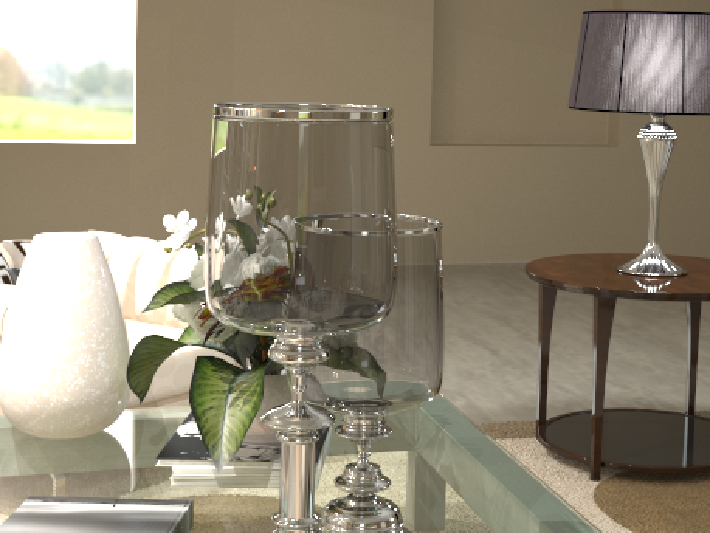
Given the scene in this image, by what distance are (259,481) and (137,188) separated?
14.2 ft

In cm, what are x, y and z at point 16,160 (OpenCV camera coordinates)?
(-155, -49, 646)

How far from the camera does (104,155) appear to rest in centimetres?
654

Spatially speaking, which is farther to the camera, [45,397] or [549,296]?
[549,296]

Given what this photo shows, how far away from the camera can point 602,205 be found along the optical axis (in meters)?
7.15

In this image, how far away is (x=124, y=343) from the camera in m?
2.72

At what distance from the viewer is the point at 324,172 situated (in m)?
1.69

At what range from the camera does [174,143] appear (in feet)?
21.7

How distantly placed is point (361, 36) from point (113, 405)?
429cm

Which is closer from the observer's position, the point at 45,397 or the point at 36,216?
the point at 45,397

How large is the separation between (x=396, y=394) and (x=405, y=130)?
494 centimetres

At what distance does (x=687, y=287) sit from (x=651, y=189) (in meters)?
0.33

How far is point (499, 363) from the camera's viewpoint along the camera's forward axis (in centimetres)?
479

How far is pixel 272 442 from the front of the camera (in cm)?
252

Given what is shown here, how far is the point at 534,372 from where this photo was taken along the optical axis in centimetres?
466

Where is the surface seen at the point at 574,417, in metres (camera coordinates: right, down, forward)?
(0.62, 0.43, 3.87)

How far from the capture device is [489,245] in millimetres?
7035

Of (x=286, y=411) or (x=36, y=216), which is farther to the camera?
(x=36, y=216)

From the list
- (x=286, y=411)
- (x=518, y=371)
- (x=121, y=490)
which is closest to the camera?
(x=286, y=411)

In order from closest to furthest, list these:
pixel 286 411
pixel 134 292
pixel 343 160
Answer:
1. pixel 343 160
2. pixel 286 411
3. pixel 134 292

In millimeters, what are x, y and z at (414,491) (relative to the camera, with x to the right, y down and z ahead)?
(258, 954, 5906)

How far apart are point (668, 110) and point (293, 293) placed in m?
1.86

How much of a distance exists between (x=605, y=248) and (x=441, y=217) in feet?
3.04
